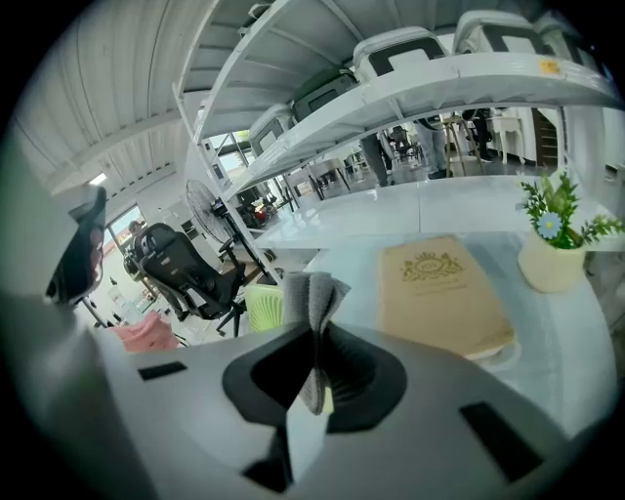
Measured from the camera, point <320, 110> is 0.290 meters away.
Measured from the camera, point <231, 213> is 0.876 meters away.
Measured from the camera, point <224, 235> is 3.106 meters away.
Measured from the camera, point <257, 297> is 0.167 meters away.
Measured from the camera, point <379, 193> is 0.791 meters away.
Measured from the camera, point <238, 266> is 1.229 meters away.
